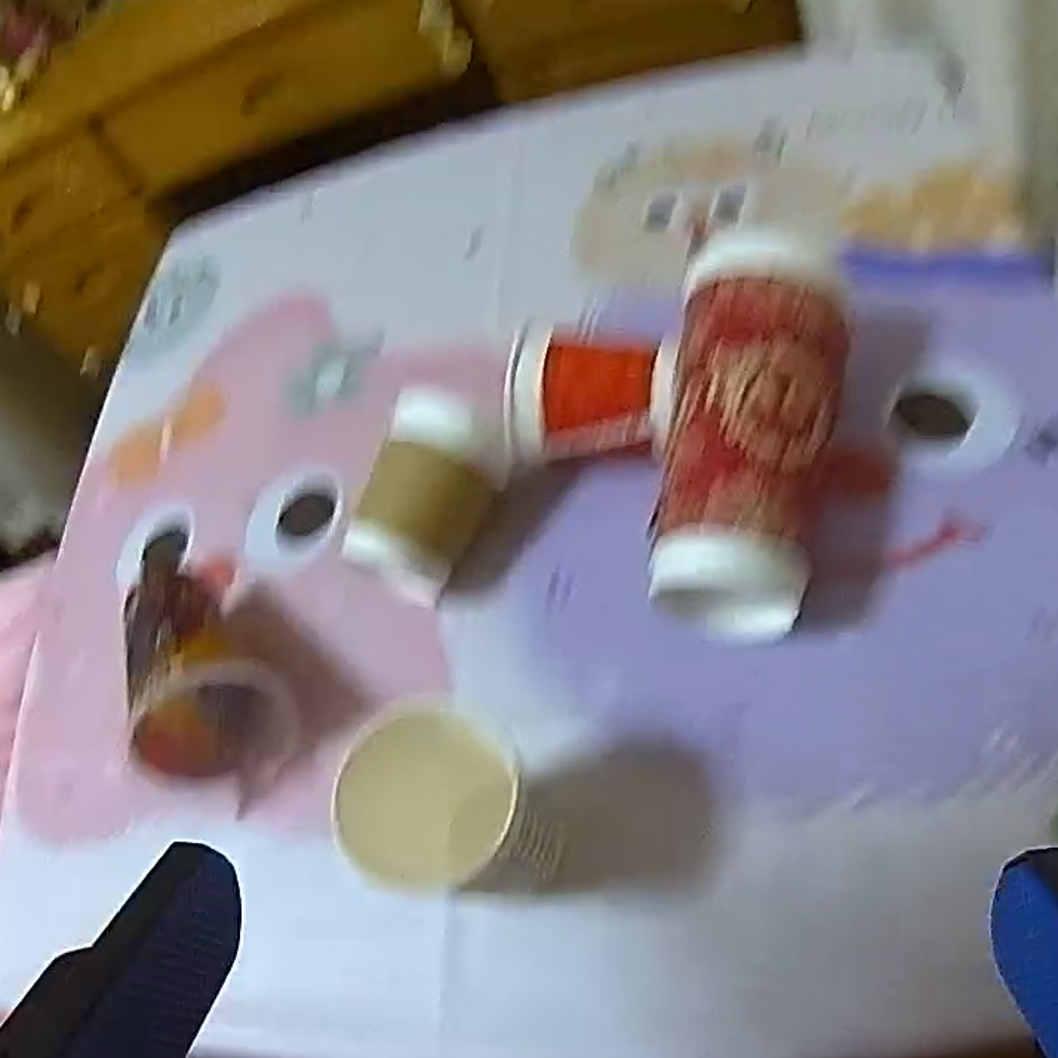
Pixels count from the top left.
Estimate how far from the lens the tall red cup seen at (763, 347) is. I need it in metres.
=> 0.384 metres
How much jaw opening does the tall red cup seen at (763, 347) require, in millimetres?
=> 69 millimetres
